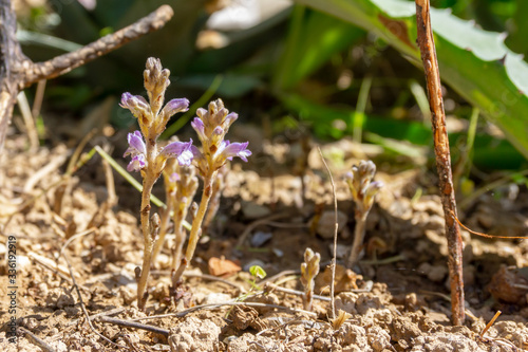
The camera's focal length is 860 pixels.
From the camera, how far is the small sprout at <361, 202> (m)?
Its depth is about 0.411 metres.

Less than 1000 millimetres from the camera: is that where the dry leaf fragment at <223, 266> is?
Yes.

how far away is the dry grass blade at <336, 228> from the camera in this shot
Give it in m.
Close to 0.381 metres.

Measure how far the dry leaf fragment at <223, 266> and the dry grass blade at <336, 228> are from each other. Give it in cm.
Just about 7.3 centimetres.

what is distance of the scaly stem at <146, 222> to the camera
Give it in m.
I'd estimate 0.362 metres.

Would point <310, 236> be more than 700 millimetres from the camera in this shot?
No.

